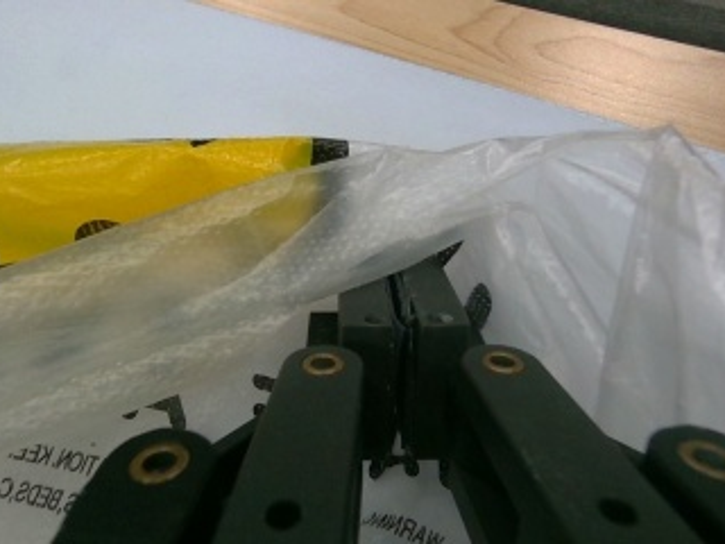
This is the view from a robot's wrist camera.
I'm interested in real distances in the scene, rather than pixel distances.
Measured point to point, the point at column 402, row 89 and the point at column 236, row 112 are 48 millimetres apart.
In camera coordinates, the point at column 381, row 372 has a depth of 77 millimetres.
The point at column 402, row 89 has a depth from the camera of 140 millimetres.
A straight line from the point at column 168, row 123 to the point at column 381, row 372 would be 105 millimetres long.
